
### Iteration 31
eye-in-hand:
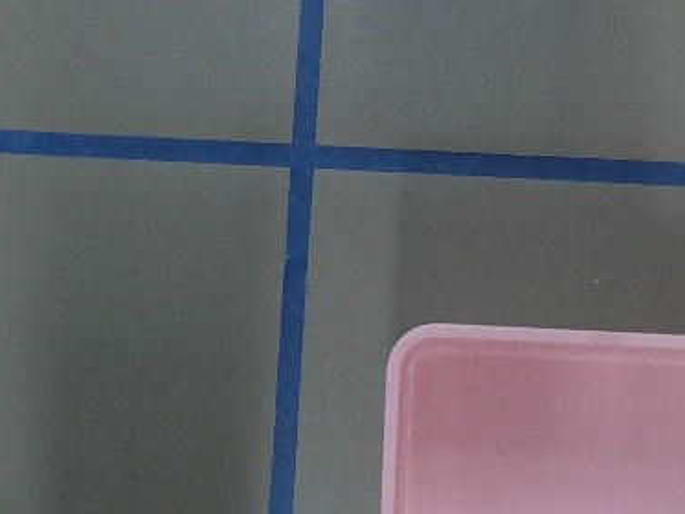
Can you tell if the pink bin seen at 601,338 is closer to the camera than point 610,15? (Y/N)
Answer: Y.
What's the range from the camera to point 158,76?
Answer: About 37 centimeters.
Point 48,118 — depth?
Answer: About 37 centimeters.
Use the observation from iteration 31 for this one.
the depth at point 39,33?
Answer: About 37 centimeters.
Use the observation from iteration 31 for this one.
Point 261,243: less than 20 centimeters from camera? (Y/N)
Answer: N.

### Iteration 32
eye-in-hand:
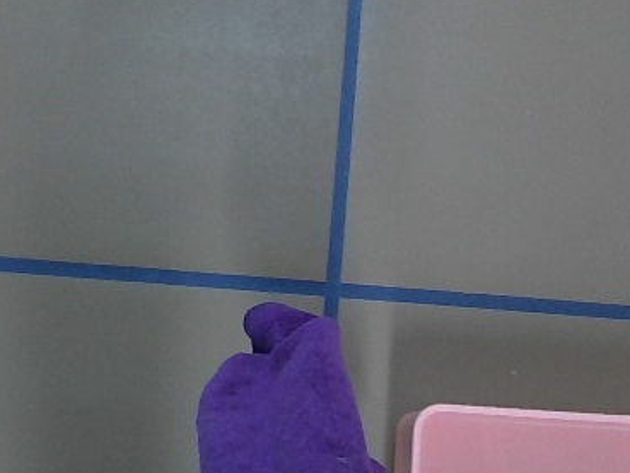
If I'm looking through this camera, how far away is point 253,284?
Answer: About 53 centimeters.
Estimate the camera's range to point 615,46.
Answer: About 57 centimeters.
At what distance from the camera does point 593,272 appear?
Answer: About 55 centimeters.
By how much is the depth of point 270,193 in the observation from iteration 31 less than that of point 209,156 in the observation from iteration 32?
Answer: 18 centimeters.
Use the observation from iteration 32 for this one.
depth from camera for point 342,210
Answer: About 54 centimeters.
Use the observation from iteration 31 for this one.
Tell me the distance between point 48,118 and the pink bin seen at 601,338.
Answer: About 25 centimeters.
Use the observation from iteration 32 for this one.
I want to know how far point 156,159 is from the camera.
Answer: About 54 centimeters.
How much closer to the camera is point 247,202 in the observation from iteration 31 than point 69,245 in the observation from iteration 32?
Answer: 16 centimeters.
